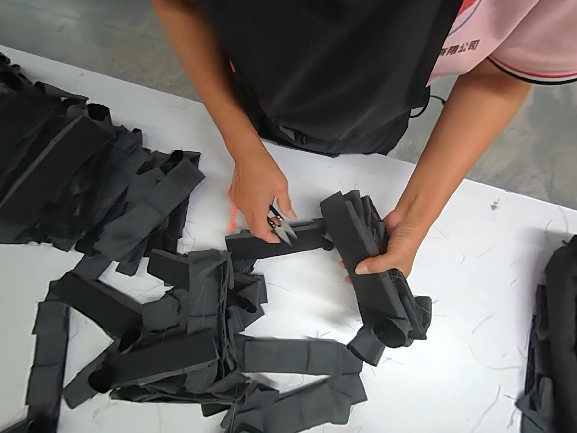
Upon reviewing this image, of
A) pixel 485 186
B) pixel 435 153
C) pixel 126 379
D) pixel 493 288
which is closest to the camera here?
pixel 435 153

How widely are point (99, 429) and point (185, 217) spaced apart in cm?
36.1

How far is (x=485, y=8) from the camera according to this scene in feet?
0.554

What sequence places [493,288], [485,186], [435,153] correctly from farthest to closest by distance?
1. [485,186]
2. [493,288]
3. [435,153]

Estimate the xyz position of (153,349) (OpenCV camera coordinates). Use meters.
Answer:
(-0.198, 0.194, 0.356)

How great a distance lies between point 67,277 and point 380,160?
0.604m

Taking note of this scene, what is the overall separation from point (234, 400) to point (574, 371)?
47.5 cm

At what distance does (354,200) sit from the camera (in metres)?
0.348

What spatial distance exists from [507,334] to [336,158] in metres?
0.412

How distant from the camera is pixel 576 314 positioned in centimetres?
35.3

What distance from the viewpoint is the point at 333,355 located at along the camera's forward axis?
37.8 centimetres

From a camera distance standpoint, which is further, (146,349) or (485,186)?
(485,186)

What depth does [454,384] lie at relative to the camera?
0.382 meters

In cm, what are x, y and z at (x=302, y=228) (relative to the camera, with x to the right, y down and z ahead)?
(2.3, 2.0, 38.9)

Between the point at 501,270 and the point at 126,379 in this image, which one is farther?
the point at 501,270

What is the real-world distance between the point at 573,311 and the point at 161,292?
62.9cm

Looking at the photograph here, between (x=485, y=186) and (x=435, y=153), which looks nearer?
(x=435, y=153)

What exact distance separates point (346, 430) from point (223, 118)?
47.9 centimetres

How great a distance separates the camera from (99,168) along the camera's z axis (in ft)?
1.312

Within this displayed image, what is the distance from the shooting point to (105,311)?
1.337 feet

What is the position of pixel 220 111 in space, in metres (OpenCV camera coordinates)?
(-0.085, -0.132, 0.306)

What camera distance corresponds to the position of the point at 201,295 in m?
0.373

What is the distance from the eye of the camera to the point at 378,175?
46.6 cm
